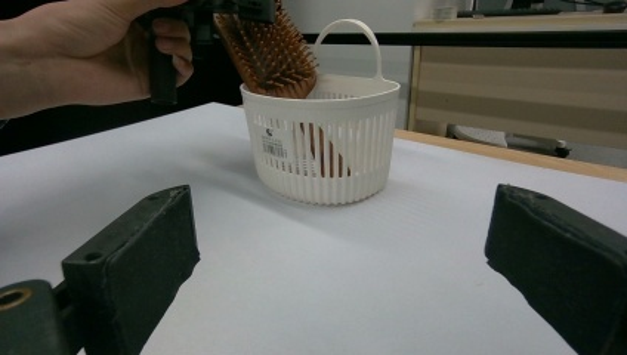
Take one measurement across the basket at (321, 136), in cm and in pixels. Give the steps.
True span ≈ 15.4 cm
Edge pixels: (254, 157), (399, 85)
Span in pixels = √((399 - 254)² + (157 - 85)²) = 162 px
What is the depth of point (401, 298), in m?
0.20
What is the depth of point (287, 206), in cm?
30.6
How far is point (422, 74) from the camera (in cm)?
140.8
